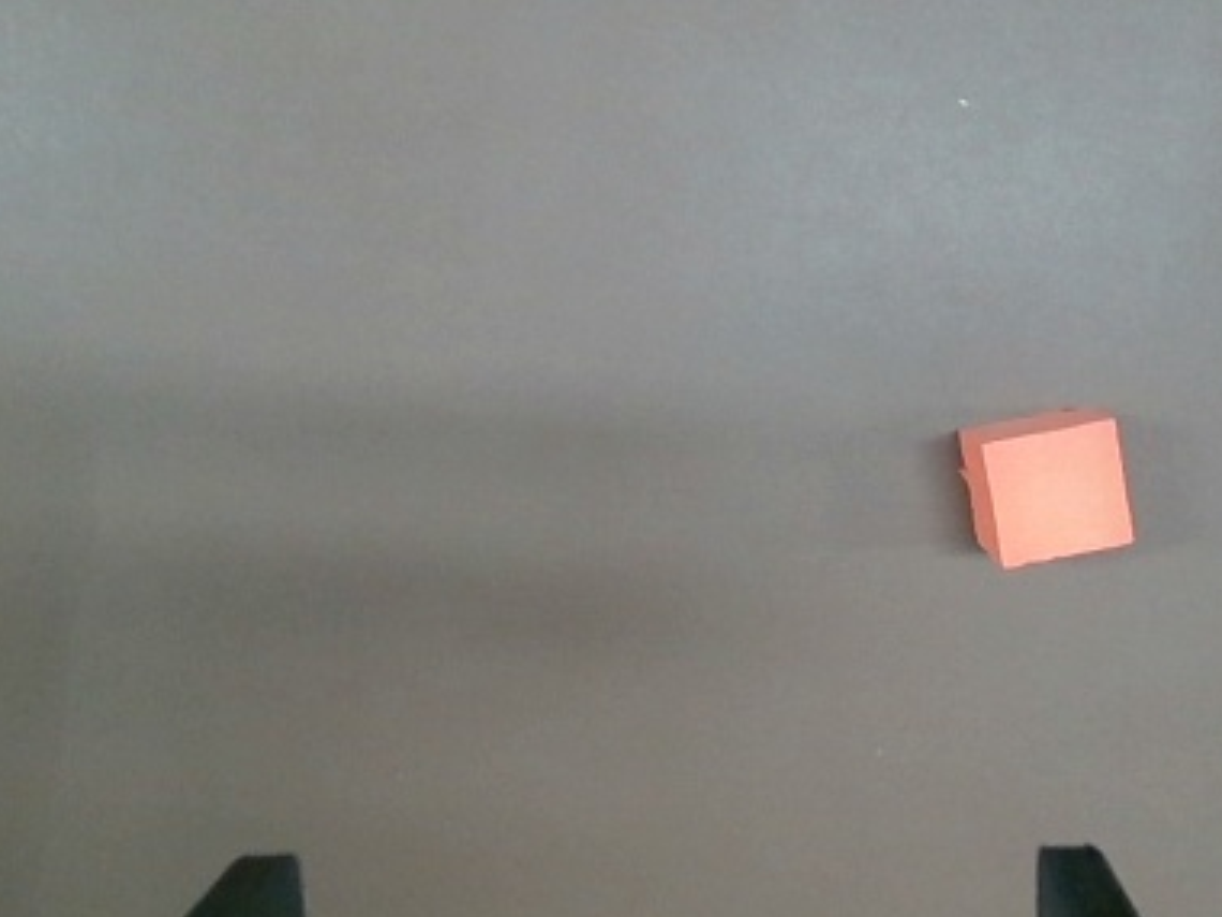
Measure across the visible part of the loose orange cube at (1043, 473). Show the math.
Real size ≈ 6.4 cm
Endpoints: (1034, 418), (1059, 557)
Size in pixels = √((1059 - 1034)² + (557 - 418)²) = 141 px
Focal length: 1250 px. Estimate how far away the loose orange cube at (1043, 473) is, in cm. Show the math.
Distance = focal length × real size / size in pixels = 1250 × 6.4 / 141 = 56.7 cm
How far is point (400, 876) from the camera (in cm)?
64.2
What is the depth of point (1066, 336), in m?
0.611
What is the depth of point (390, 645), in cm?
62.8
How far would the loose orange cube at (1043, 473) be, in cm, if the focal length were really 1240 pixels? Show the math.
Distance = focal length × real size / size in pixels = 1240 × 6.4 / 141 = 56.3 cm
